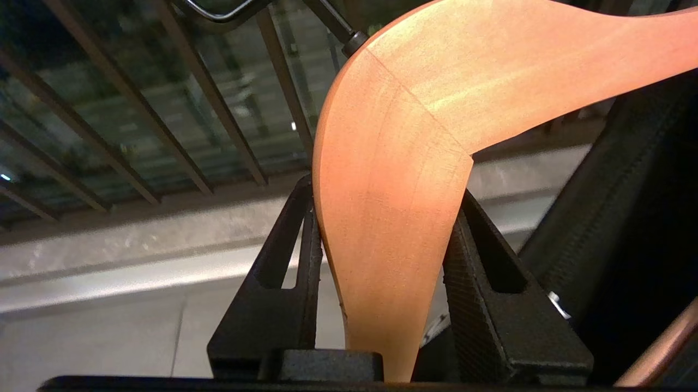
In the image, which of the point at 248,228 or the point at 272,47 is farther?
the point at 248,228

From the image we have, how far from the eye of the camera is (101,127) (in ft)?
2.068

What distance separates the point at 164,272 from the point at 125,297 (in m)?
0.253

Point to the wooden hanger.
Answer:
(403, 163)

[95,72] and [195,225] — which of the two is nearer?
[95,72]

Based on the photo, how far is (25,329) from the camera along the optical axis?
1.061 metres

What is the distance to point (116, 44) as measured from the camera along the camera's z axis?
517 millimetres

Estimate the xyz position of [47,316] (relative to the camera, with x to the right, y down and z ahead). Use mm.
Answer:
(-872, 336, 996)

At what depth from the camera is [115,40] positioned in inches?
20.18

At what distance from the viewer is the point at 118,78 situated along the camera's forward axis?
1.795 feet

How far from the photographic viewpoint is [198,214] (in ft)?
2.661

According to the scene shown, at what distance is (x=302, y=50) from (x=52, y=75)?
1.284 feet

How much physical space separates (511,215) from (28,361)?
1382 mm

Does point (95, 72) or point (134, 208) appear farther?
point (134, 208)

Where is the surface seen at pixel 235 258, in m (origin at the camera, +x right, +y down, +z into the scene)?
(-0.260, 0.133, 0.789)

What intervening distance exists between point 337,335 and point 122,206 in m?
0.600

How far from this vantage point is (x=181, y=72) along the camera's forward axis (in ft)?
1.852

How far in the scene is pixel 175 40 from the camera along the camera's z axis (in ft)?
1.686
